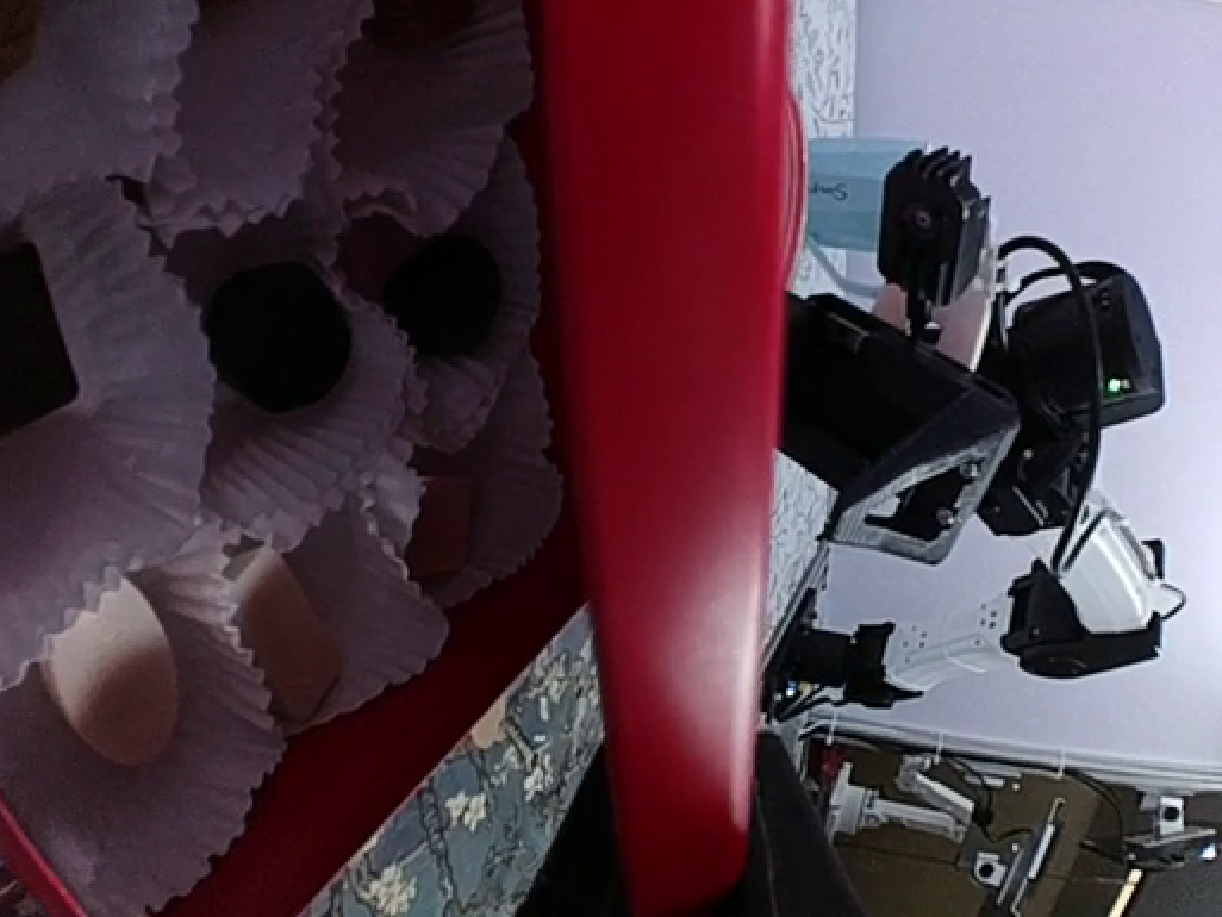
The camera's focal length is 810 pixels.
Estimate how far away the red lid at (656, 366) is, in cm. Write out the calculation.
True span ≈ 1.1 cm
Edge pixels: (570, 366), (780, 366)
Span in the image = 780 - 570 = 210 px
Depth = focal length × true span / span in the image = 810 × 1.1 / 210 = 4.2 cm
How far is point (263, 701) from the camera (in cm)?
14.7
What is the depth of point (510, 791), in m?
0.28
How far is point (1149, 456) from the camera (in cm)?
88.1
